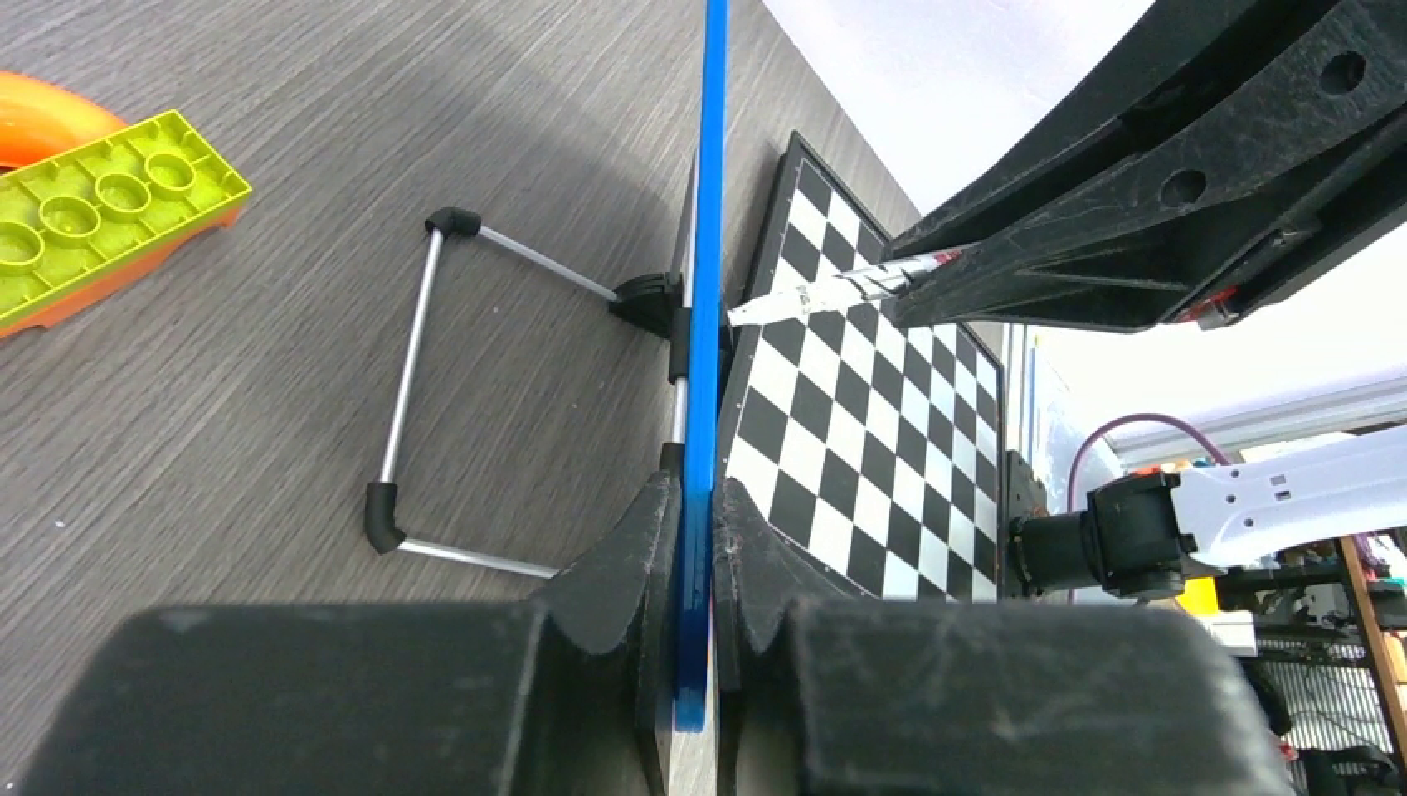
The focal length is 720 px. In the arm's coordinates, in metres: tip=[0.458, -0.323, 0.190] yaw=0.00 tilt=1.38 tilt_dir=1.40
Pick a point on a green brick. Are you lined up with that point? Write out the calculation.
Green brick: at (110, 199)
Where the gripper would land if it went straight down: (397, 599)
Gap right in the image: about -0.116 m
Gap up in the image: about 0.100 m
Image right, in the arm's axes = (cos(yaw), sin(yaw)) = (cos(0.00), sin(0.00)) = (1.000, 0.000)
Image up, in the arm's axes = (-sin(yaw), cos(yaw)) = (0.000, 1.000)
Move = gap right * image right + gap up * image up = -0.116 * (1.000, 0.000) + 0.100 * (0.000, 1.000) = (-0.116, 0.100) m
New position = tip + move = (0.458, -0.323) + (-0.116, 0.100) = (0.342, -0.223) m
Distance to move = sqrt((-0.116)^2 + 0.100^2) = 0.153 m
Lined up (within 0.02 m)? 0.153 >= 0.02, so no
